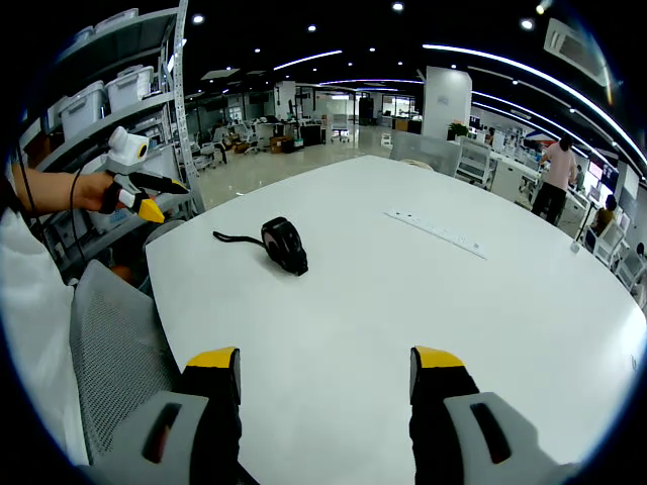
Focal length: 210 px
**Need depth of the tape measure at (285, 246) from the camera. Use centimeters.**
36 cm

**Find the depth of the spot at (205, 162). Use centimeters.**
379 cm

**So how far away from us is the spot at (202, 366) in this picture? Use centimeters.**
8 cm

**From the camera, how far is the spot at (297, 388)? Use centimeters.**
22 cm

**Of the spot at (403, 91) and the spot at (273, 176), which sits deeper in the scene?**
the spot at (403, 91)

